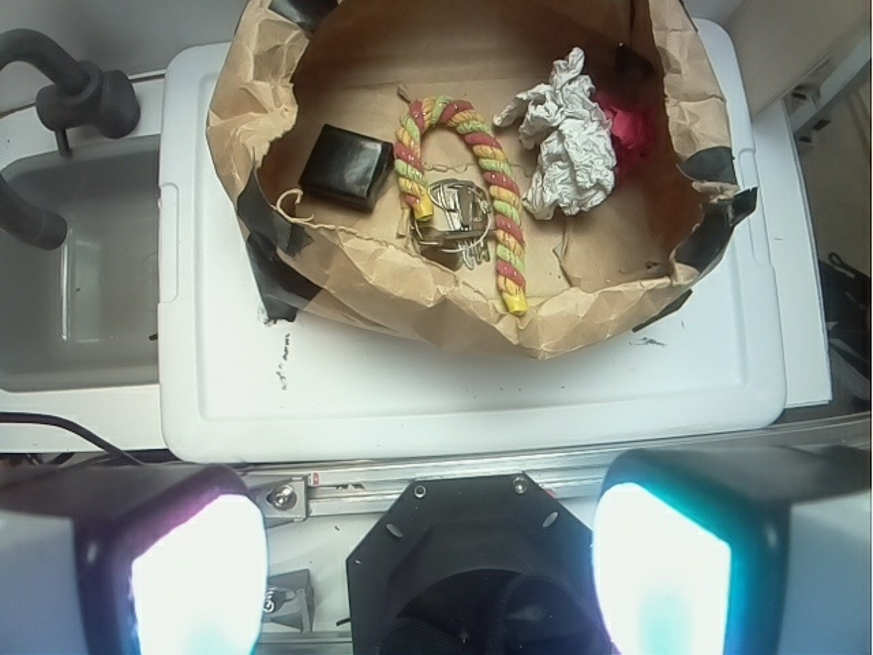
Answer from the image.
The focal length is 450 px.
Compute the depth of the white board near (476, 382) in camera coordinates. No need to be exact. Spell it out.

two hundred eighty-seven millimetres

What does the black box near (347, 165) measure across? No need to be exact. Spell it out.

forty-nine millimetres

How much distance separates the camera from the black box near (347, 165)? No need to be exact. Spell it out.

two hundred seventy-seven millimetres

